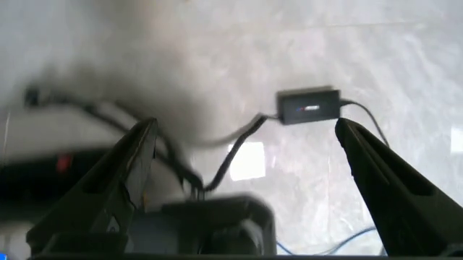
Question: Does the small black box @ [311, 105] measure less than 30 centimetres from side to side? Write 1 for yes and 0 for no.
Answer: 1

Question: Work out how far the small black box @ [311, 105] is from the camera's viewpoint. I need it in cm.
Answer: 78.5 centimetres.

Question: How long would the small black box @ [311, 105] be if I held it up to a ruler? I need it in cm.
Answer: 20.9 centimetres.

